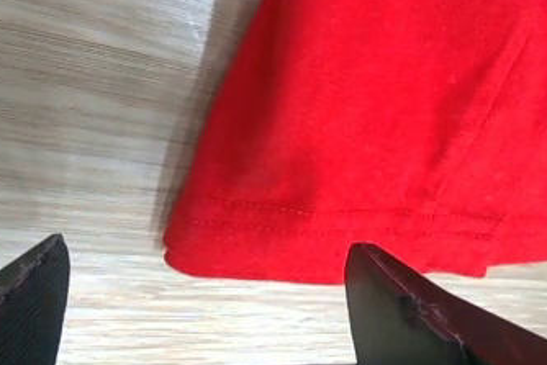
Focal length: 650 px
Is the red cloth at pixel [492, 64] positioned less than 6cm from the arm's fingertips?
No
